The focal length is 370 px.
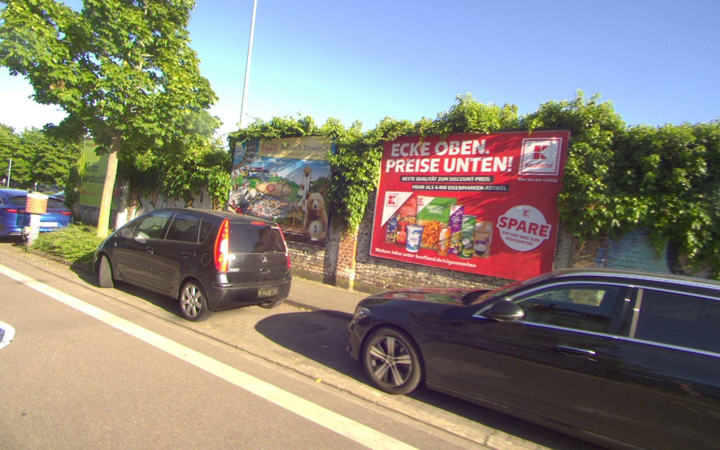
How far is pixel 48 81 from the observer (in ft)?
25.8

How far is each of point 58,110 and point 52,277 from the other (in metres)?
4.55

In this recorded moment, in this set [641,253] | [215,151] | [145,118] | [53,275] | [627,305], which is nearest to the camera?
[627,305]

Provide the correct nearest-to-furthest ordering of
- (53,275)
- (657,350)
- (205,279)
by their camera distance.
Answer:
(657,350)
(205,279)
(53,275)

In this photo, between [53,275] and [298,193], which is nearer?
[53,275]

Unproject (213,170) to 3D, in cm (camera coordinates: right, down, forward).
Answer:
(-428, -181, 1071)

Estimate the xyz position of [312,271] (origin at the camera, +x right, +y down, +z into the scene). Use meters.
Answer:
(-1.19, 0.85, 8.99)

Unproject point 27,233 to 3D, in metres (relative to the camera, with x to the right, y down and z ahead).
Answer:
(-8.03, -0.03, 8.90)

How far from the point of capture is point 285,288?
595 cm

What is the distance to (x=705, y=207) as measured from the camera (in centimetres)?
524

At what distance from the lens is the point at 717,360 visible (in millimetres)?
3040

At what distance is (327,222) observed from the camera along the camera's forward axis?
28.7ft

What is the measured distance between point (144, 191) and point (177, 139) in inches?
129

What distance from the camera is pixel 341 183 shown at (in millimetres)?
8470

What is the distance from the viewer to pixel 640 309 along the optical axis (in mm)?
2799

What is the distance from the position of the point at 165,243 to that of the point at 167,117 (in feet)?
12.9

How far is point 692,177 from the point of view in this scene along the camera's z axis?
528 centimetres

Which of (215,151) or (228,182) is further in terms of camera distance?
(215,151)

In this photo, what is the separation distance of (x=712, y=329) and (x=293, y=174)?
26.6 ft

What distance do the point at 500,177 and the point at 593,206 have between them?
156 centimetres

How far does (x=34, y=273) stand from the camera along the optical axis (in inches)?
288

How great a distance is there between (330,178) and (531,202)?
4327mm

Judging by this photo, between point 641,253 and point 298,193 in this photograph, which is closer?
point 641,253
